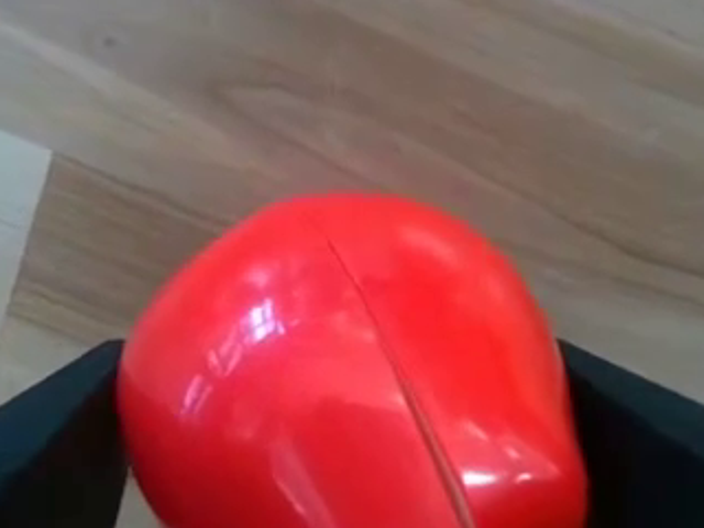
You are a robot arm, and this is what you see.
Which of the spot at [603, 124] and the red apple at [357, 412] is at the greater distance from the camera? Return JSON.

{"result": "spot at [603, 124]"}

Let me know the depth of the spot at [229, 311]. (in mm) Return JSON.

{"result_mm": 81}

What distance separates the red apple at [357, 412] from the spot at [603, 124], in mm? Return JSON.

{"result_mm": 67}

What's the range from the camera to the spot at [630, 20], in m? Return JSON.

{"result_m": 0.111}

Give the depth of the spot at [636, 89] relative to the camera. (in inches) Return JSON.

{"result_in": 4.5}

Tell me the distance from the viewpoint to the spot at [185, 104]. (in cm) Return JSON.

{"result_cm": 11.3}

